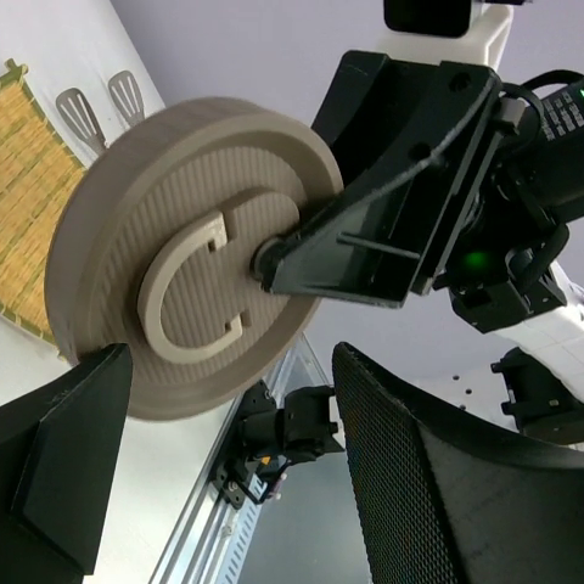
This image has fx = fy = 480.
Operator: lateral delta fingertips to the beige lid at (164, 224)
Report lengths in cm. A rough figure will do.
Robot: Left 2 cm
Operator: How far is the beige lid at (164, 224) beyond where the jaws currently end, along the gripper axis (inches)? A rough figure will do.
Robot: Approx. 1 in
